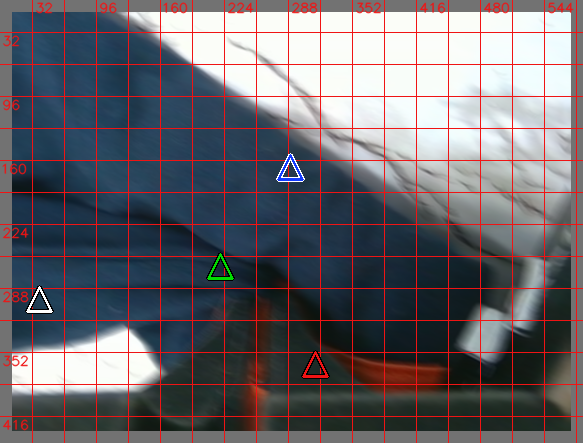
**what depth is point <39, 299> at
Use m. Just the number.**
0.174

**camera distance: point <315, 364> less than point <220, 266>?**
Yes.

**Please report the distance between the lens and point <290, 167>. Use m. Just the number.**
0.127

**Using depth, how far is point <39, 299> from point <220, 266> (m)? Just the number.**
0.076

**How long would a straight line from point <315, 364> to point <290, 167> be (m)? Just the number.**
0.054

